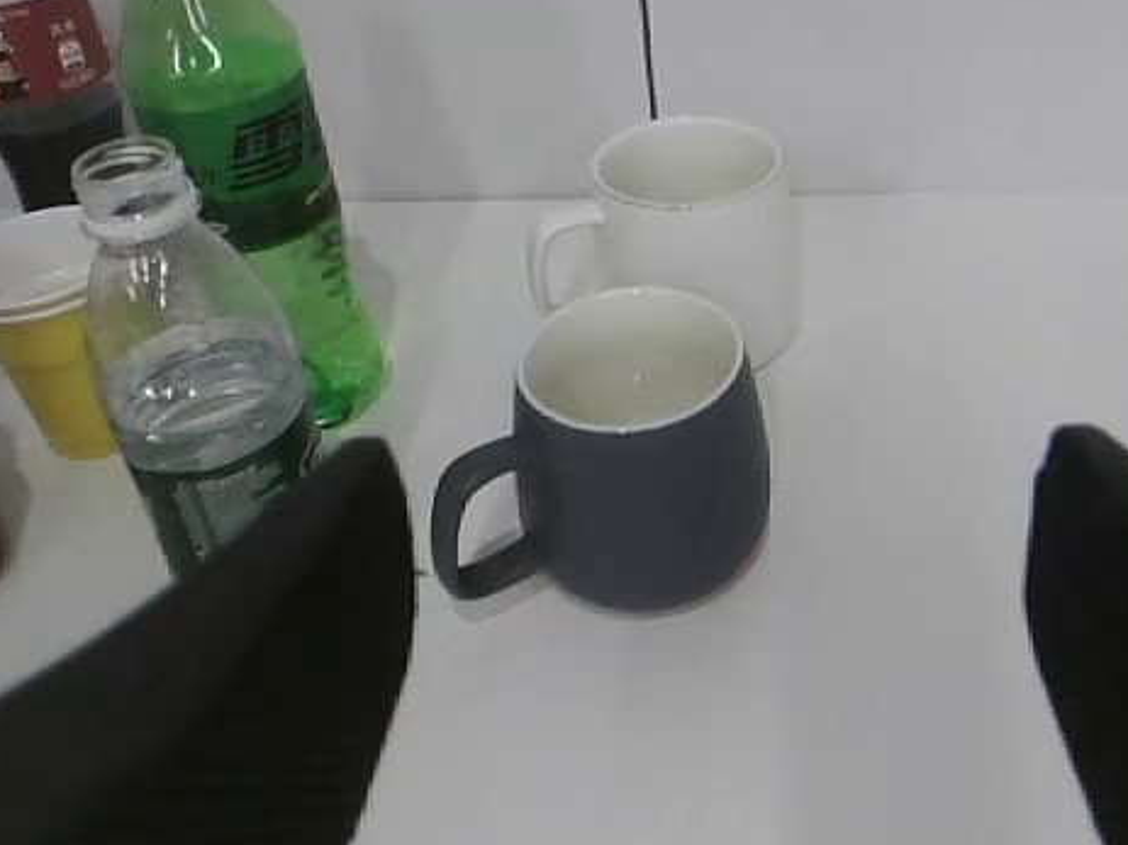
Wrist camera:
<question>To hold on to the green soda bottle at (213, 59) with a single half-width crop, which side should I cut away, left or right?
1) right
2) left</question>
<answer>1</answer>
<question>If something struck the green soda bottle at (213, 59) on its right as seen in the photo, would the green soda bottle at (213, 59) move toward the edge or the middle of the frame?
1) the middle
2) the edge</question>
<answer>2</answer>
